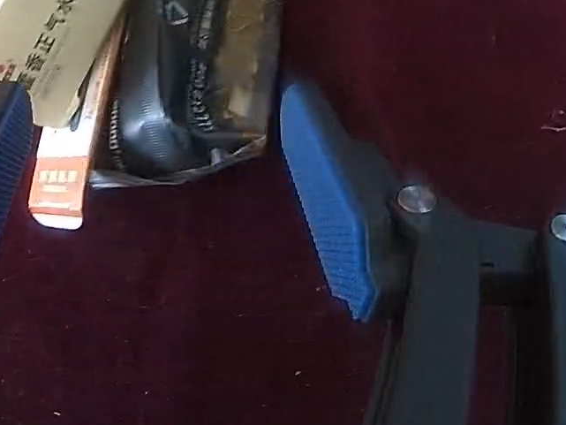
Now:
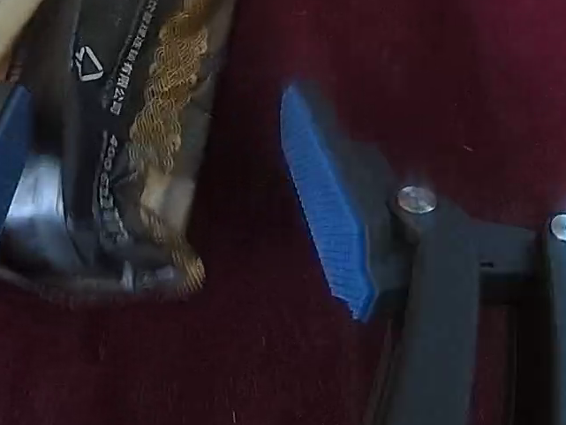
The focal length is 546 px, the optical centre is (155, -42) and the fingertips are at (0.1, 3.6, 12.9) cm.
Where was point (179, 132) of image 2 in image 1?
[255, 59]
